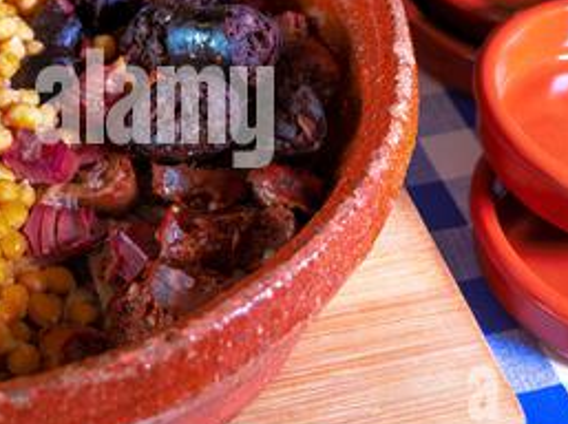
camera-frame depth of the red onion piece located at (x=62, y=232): 58.0 cm
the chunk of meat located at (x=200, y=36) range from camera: 59.2 cm
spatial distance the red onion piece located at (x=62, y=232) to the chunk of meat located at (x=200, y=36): 9.0 cm
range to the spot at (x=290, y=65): 60.5 cm
